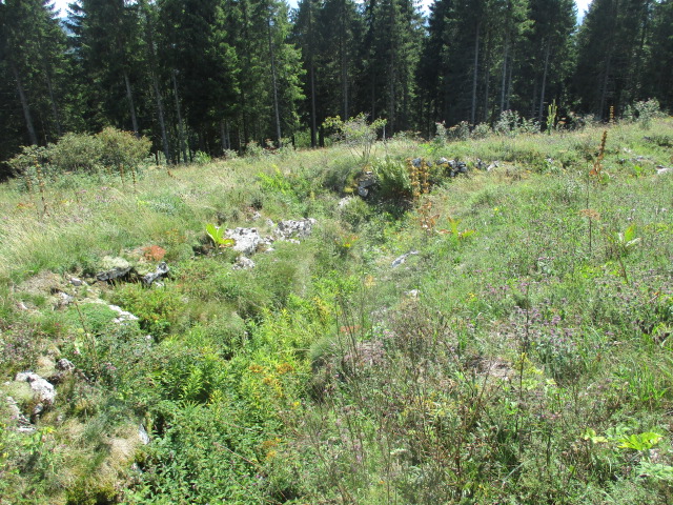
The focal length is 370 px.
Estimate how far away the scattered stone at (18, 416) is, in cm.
307.1
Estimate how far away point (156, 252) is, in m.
6.137
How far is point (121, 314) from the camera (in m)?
4.641
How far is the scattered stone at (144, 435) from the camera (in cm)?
337.5
